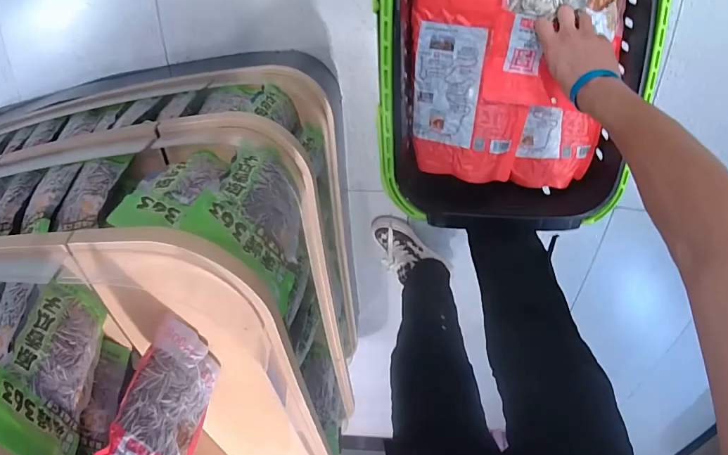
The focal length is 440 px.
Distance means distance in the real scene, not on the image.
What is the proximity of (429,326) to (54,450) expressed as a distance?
0.765m

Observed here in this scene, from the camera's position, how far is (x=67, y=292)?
18.10 inches

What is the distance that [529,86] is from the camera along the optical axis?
0.556 meters

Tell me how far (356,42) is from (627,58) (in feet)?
1.995

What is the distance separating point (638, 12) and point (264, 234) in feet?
1.928

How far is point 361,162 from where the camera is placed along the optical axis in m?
1.188

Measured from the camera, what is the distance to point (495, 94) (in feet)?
1.849

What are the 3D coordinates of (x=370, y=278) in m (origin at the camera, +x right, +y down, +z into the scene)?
(0.022, 0.166, 1.414)

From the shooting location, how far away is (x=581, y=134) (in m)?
0.599

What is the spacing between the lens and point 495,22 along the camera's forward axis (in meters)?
0.517

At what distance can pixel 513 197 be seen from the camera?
2.207 ft

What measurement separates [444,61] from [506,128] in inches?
5.23

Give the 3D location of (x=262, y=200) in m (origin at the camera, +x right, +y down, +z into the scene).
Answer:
(-0.136, -0.038, 0.576)

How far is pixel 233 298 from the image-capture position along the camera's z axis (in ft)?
1.630

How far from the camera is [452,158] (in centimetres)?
63.5

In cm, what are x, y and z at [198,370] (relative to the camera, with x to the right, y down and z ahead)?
(-22.0, 17.9, 51.7)
